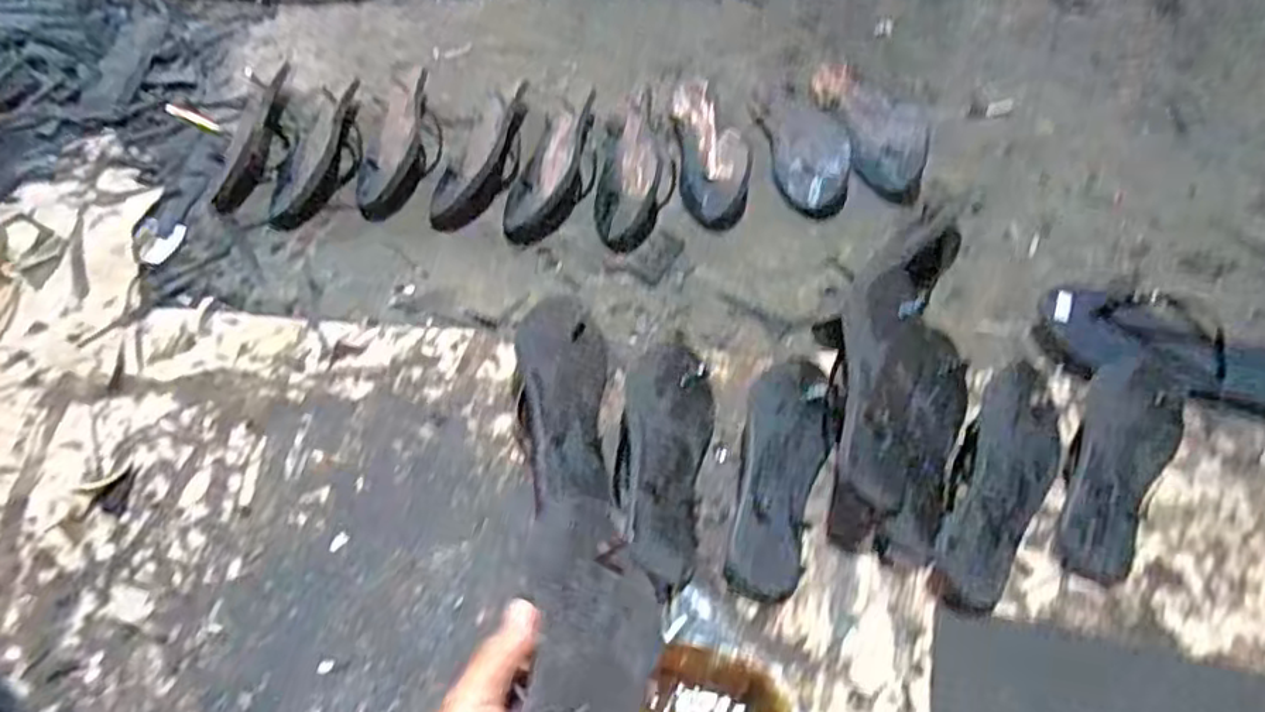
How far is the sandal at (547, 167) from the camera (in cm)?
98.8
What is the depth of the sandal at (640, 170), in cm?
98.6
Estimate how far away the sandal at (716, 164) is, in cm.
101.1
